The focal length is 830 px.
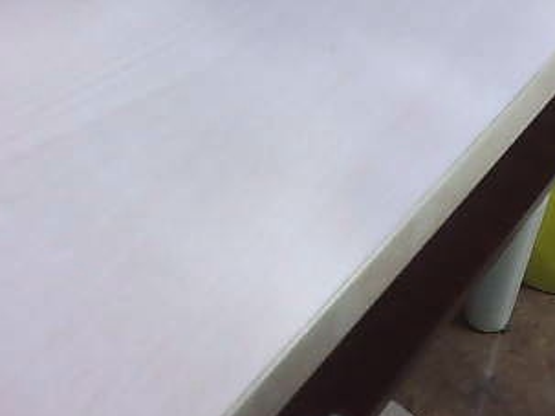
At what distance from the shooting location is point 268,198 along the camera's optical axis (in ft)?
0.729

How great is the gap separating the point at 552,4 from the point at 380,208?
0.345 feet

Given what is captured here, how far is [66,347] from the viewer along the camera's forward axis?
201 millimetres

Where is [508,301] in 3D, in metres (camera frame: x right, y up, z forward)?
(0.266, -0.110, 0.952)

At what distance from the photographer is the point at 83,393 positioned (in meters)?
0.193

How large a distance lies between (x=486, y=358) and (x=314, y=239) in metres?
0.829

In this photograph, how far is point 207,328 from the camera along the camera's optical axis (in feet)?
0.659

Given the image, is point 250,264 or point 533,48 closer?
point 250,264

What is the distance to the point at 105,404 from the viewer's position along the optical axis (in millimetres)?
192

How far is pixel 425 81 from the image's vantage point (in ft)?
0.806

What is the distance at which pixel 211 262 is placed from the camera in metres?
0.212

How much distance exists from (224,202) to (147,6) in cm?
8.5

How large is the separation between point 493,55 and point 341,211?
3.05 inches

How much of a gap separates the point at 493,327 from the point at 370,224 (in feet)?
2.731

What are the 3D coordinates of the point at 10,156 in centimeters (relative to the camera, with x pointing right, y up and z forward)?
(-7.0, 1.4, 23.5)

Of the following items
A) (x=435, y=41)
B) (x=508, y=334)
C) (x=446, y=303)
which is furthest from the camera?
(x=508, y=334)

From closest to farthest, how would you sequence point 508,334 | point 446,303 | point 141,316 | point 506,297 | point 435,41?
point 141,316, point 435,41, point 446,303, point 506,297, point 508,334

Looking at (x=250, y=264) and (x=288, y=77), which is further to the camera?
(x=288, y=77)

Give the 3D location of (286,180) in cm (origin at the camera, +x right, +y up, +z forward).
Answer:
(0.2, 0.7, 22.6)

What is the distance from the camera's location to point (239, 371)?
0.194m

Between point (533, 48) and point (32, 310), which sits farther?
point (533, 48)

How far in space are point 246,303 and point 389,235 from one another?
0.040m

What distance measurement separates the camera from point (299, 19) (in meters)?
0.266
